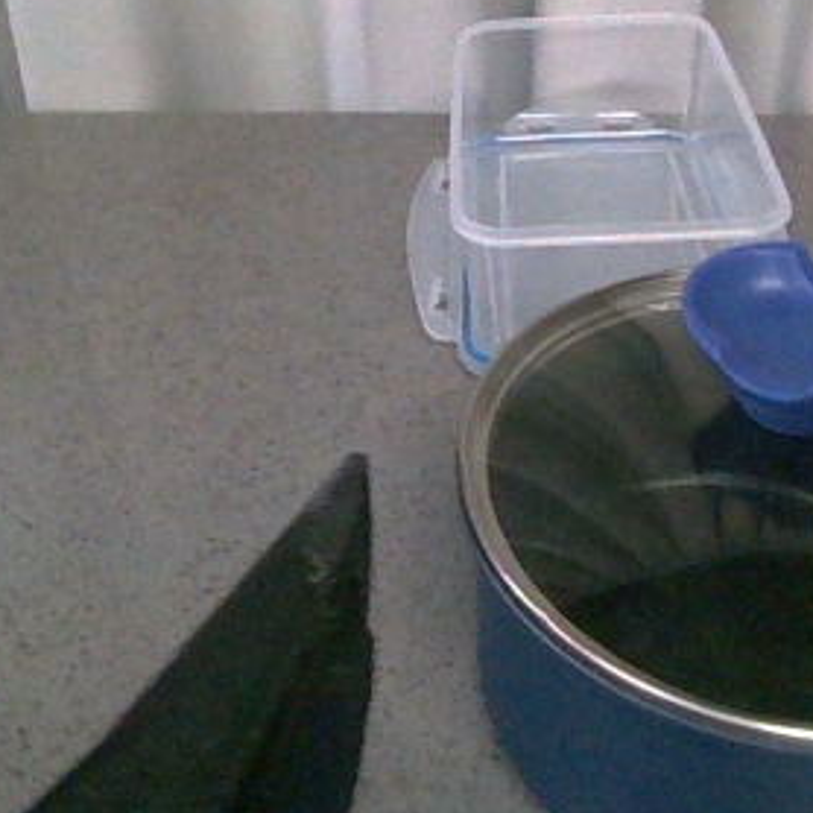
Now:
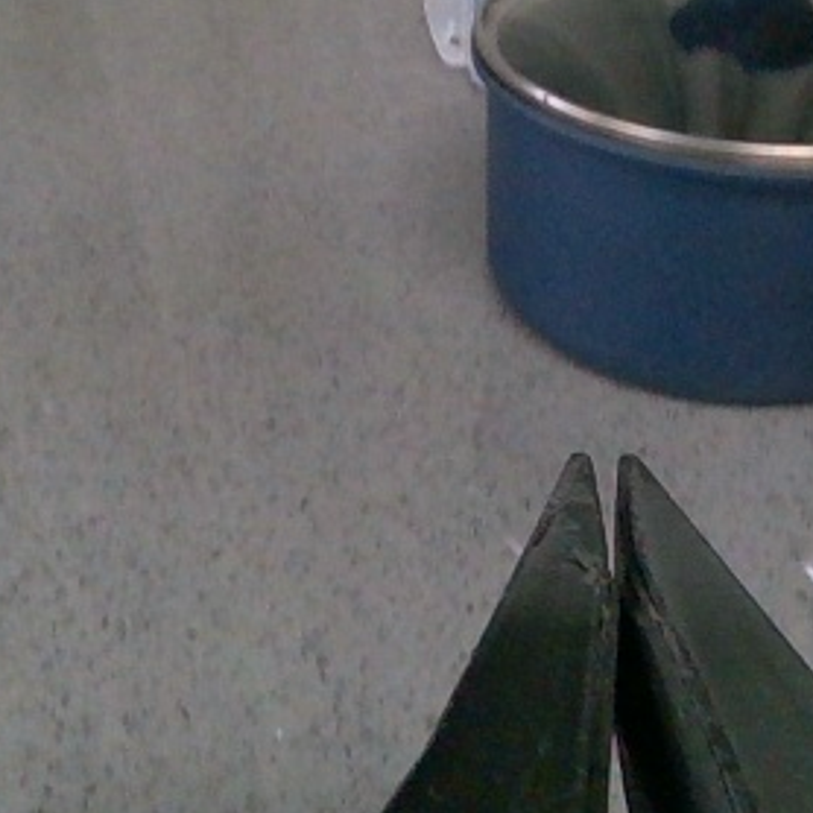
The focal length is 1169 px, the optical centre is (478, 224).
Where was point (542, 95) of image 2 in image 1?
[541, 601]
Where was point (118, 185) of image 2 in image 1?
[60, 533]
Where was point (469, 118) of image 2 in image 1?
[457, 418]
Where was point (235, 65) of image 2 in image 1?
[198, 331]
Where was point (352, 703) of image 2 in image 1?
out of view
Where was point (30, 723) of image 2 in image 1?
out of view
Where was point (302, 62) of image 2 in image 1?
[272, 327]
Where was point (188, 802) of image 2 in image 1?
out of view
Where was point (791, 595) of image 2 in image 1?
out of view
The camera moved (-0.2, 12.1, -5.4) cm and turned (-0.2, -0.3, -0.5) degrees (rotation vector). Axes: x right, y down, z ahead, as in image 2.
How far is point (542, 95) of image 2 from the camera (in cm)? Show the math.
Match in image 1: (541, 601)
Lens distortion: small
Corrected for the turn = (541, 601) rotated by (0.2, 0.3, 0.5) degrees = (544, 597)
Shift in y = 597 − 95 = 502 px
Pixels from centre = 597 − 224 = 373 px
Depth = (focal length × move down − pixels from centre × move ahead) ÷ shift = (1169 × 12.1 − 373 × (-5.4)) ÷ 502 = (14144.9 − (-2014.2)) ÷ 502 = 16159.1 ÷ 502 = 32.2 cm
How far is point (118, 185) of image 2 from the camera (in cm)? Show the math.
Match in image 1: (60, 533)
Lens distortion: small
Corrected for the turn = (60, 533) rotated by (0.2, 0.3, 0.5) degrees = (65, 524)
Shift in y = 524 − 185 = 339 px
Pixels from centre = 524 − 224 = 300 px
Depth = (focal length × move down − pixels from centre × move ahead) ÷ shift = (1169 × 12.1 − 300 × (-5.4)) ÷ 339 = (14144.9 − (-1620)) ÷ 339 = 15764.9 ÷ 339 = 46.5 cm
